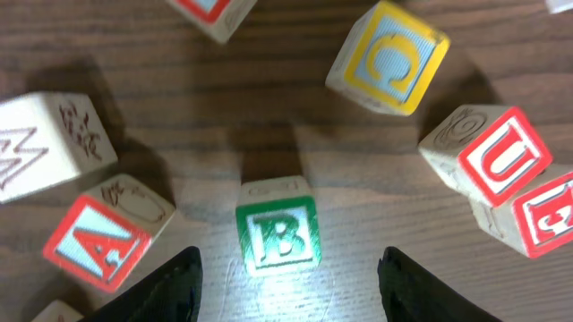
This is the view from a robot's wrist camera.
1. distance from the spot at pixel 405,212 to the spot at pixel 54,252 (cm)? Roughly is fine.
approximately 15 centimeters
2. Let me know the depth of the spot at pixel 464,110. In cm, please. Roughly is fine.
approximately 13 centimeters
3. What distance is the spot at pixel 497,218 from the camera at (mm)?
approximately 130 millimeters
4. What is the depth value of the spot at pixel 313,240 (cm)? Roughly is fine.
approximately 11 centimeters
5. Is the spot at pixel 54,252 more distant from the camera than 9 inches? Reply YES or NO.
NO
